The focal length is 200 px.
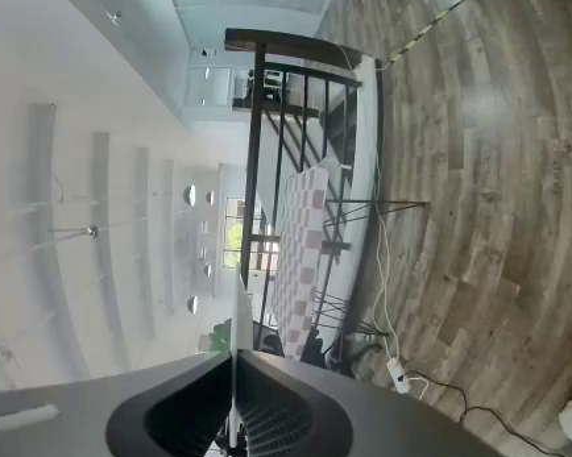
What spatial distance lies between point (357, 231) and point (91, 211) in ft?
15.044

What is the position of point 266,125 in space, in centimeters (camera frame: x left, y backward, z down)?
(26.0, -319.7, -170.0)

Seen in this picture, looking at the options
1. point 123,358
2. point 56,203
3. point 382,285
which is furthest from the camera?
point 123,358

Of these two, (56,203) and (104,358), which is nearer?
(56,203)

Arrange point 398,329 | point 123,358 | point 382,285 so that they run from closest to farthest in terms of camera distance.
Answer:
1. point 398,329
2. point 382,285
3. point 123,358

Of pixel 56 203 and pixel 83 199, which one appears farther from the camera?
pixel 83 199

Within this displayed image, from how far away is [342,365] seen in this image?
156.9cm

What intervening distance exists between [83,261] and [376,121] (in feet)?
15.823

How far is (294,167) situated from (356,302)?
2.269m

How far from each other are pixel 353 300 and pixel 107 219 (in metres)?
4.772

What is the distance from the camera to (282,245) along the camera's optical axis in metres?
1.561

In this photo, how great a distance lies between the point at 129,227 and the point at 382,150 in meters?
5.414

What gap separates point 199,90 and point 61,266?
4.883 m

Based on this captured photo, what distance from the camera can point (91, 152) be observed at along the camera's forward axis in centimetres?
274.4

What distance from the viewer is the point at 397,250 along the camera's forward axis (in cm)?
147.8

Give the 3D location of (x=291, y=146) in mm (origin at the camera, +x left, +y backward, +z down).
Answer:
(-124, -3246, -1324)

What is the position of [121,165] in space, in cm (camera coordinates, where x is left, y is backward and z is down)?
(376.7, -372.1, -168.0)

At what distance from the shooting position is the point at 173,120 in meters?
3.060

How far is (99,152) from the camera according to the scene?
9.749 feet

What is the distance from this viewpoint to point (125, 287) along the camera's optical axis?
3.818 m

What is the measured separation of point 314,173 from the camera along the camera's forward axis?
100.5 centimetres

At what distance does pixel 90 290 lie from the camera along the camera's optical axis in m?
2.610

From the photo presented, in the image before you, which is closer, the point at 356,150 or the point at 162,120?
the point at 356,150
